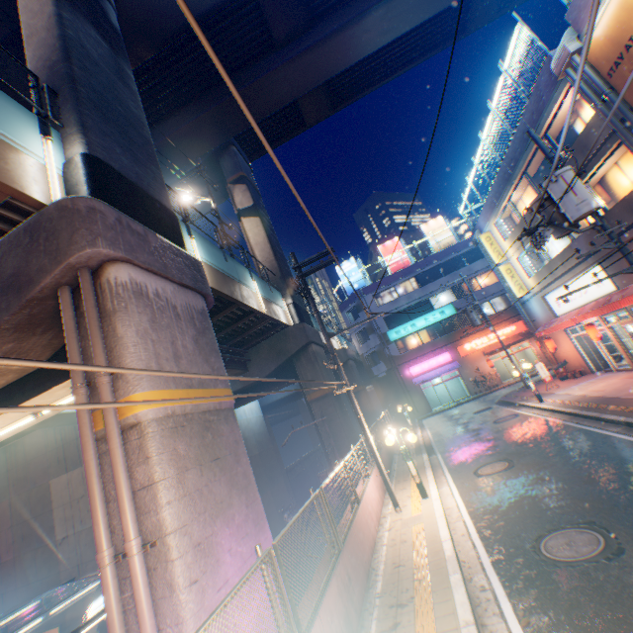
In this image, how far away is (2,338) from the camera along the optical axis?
6266 mm

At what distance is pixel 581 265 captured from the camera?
1570 cm

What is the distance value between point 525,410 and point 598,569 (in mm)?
14429

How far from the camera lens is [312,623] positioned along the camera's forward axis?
4270 mm

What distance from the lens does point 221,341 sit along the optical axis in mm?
17812

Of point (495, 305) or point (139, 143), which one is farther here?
point (495, 305)

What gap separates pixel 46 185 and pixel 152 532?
701 centimetres

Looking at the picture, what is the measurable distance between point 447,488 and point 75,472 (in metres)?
18.8

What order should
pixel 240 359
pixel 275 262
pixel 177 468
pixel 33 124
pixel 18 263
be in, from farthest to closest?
pixel 275 262 > pixel 240 359 > pixel 33 124 > pixel 18 263 > pixel 177 468

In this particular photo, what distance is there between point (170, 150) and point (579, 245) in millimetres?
25495

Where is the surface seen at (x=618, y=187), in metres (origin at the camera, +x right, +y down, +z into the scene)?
(12.47, -5.33, 13.06)

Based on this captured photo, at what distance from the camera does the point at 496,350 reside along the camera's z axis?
3244 centimetres

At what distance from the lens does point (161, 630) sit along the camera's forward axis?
4.69 m

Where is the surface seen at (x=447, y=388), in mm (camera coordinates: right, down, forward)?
(15126, 8277, 36531)

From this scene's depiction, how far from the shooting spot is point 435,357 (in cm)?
3447

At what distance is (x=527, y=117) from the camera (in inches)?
578

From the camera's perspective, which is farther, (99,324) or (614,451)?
(614,451)

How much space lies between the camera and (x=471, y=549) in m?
6.92

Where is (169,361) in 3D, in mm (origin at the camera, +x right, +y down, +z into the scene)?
(-3024, 926, 6516)

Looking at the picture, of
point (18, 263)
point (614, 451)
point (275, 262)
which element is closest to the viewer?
point (18, 263)

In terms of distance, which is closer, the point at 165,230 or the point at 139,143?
the point at 165,230

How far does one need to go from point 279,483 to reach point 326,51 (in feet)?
108

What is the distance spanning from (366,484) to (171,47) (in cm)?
2466
